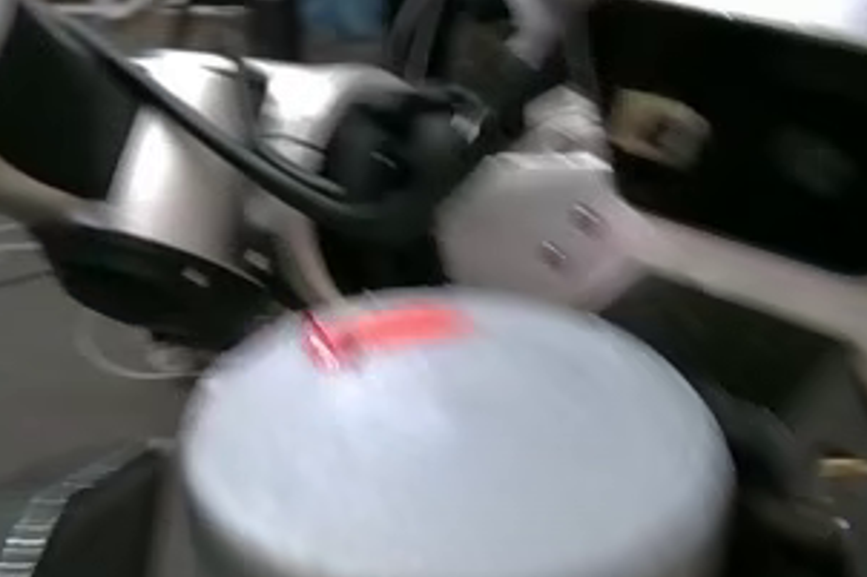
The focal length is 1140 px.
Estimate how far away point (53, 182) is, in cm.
27.4
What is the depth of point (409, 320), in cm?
12.2
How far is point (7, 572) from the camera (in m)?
0.071
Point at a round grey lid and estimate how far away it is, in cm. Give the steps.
Pixel: (443, 466)
Endpoints: (185, 483), (724, 450)
Size in the image = sqrt((724 - 185)^2 + (483 - 450)^2) = 540 px
Actual size ≈ 4.8 cm
Distance = focal length * actual size / size in the image = 1140 * 4.8 / 540 = 10.1 cm
